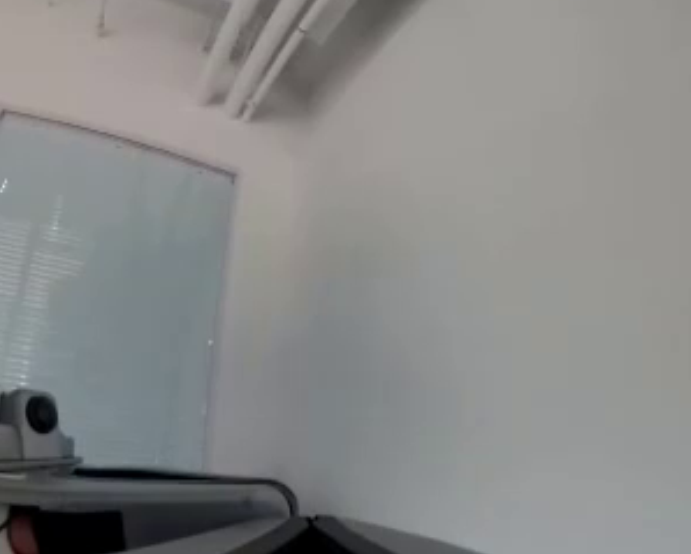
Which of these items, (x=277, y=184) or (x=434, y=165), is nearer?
(x=434, y=165)

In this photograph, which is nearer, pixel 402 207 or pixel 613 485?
pixel 613 485

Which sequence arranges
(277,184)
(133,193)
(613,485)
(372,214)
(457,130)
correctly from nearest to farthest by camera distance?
(613,485)
(457,130)
(372,214)
(133,193)
(277,184)

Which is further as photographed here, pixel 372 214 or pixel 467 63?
pixel 372 214

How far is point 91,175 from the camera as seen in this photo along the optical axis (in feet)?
3.566

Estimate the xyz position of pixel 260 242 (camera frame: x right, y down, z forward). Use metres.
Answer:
(-0.340, -0.147, 1.402)

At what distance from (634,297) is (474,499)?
421mm

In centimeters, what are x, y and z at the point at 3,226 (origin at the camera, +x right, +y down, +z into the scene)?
(-109.3, -22.2, 84.9)

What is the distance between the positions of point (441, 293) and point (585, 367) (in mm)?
331

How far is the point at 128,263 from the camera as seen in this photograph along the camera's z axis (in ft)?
3.483

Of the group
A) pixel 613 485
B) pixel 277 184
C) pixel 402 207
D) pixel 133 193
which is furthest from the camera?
pixel 277 184

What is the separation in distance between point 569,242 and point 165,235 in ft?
3.922

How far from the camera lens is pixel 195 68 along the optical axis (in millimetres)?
1568

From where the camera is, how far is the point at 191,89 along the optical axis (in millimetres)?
1504

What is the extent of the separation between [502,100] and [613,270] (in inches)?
17.65

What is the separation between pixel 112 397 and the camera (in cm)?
87.5

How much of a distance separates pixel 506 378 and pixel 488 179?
40.1 centimetres

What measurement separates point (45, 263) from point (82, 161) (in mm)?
426

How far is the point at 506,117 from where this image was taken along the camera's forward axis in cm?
70.1

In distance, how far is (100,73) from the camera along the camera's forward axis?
4.147ft

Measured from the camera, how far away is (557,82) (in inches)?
23.97

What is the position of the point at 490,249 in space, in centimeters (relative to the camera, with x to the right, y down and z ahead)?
(27.8, -5.9, 66.4)

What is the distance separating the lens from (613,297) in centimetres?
45.5
